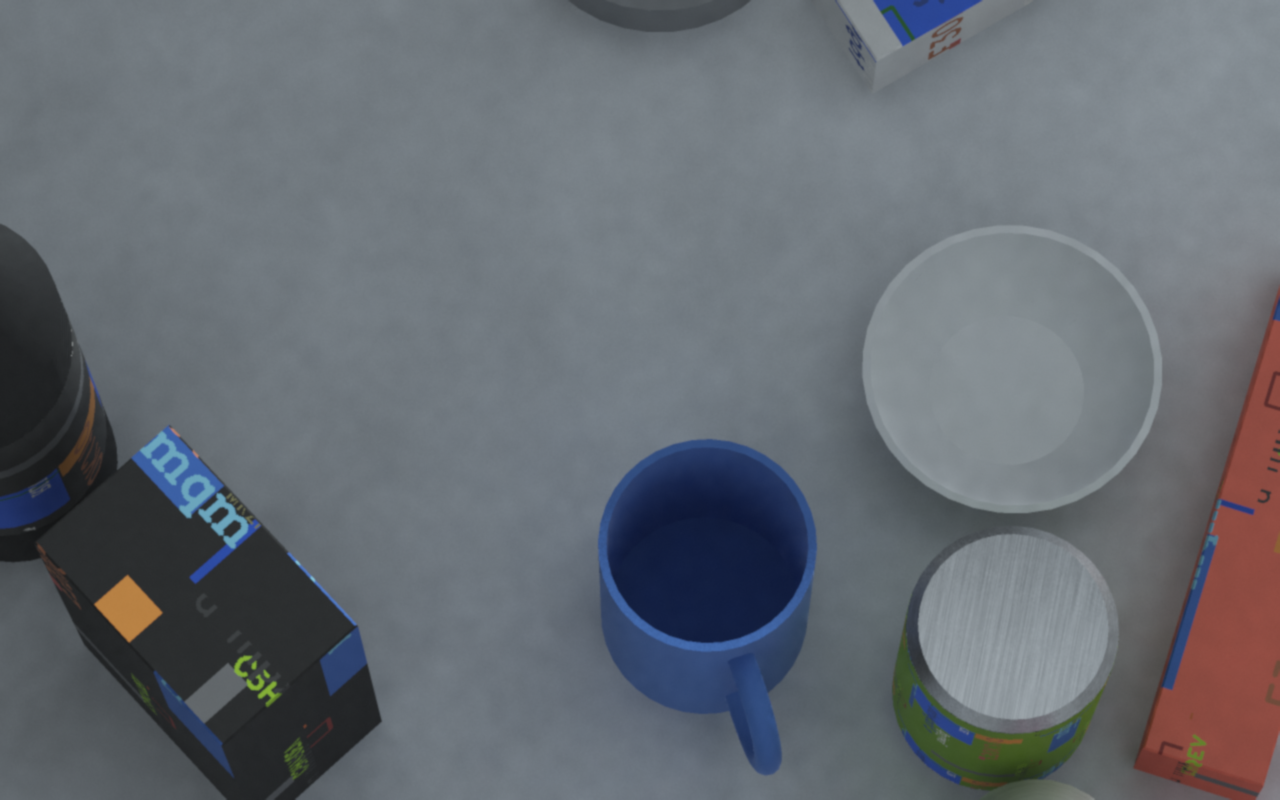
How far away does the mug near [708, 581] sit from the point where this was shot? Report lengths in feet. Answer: Approximately 6.0ft.
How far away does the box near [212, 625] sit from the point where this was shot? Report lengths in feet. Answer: Approximately 5.4ft.
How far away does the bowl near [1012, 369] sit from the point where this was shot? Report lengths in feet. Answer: Approximately 6.0ft.
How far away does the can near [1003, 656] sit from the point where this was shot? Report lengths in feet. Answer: Approximately 5.6ft.
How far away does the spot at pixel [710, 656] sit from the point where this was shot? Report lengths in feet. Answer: Approximately 5.6ft.
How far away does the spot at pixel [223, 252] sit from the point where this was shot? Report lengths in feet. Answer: Approximately 6.1ft.
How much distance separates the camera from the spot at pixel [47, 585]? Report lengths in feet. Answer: Approximately 6.0ft.
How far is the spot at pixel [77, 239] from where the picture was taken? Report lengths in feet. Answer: Approximately 6.1ft.
